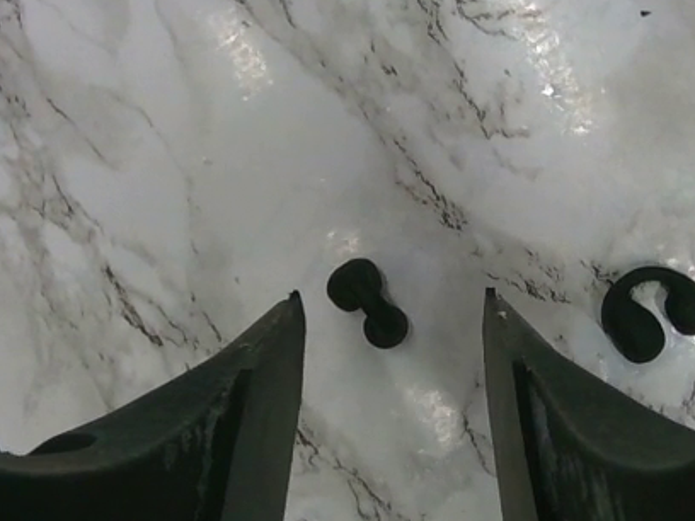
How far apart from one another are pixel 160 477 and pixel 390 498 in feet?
0.465

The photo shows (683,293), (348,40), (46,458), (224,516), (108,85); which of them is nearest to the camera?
(46,458)

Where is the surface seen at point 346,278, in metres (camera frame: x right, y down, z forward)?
(0.000, 0.005, 0.181)

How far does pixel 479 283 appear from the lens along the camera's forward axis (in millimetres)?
186

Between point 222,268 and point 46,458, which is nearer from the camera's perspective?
point 46,458

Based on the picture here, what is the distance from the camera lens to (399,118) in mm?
187

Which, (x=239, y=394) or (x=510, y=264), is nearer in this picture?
(x=239, y=394)

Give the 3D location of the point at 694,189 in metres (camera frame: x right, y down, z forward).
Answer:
(0.092, -0.019, 0.167)

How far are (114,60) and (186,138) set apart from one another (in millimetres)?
34

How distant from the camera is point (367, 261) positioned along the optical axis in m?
0.184

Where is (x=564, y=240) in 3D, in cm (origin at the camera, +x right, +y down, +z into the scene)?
(6.0, -0.5, 17.8)

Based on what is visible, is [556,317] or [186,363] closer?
[556,317]

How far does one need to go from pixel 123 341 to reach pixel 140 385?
1.5 cm

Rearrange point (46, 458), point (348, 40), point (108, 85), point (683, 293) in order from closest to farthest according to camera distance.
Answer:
point (46, 458), point (683, 293), point (348, 40), point (108, 85)

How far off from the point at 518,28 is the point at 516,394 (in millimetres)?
115

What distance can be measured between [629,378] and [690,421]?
20 mm

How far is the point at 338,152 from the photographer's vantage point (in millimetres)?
193

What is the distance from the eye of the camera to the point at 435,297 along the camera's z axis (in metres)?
0.190

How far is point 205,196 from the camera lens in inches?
8.13

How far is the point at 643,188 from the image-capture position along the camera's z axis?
171 millimetres

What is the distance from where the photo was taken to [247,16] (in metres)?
0.196

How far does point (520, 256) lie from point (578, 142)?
3.5 centimetres

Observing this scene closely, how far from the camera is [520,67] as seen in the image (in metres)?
0.176
